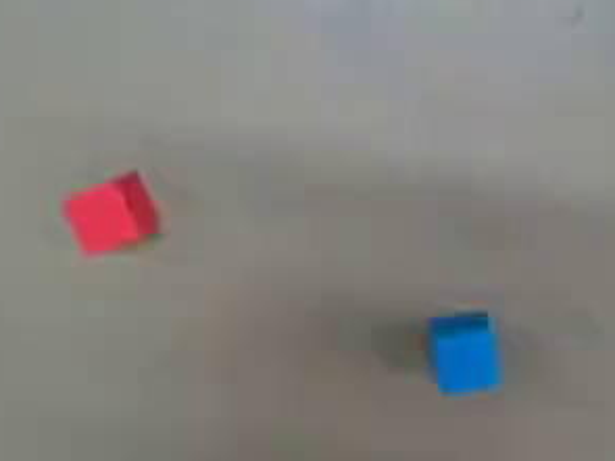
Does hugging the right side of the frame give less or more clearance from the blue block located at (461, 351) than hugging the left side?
less
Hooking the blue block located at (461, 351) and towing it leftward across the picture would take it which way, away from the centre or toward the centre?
toward the centre
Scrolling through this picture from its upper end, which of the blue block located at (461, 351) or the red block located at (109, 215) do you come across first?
the red block
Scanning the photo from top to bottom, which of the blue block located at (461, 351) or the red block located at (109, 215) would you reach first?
the red block
